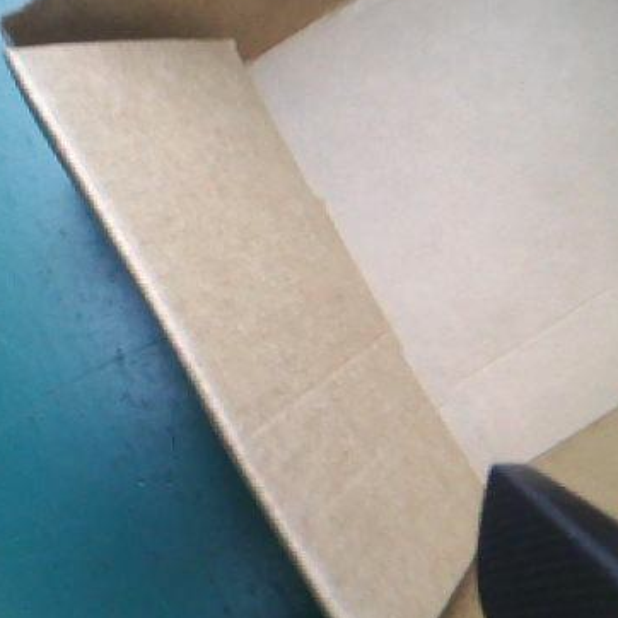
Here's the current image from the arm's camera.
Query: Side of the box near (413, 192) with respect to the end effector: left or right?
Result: right
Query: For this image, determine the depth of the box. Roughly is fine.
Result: roughly 12 inches
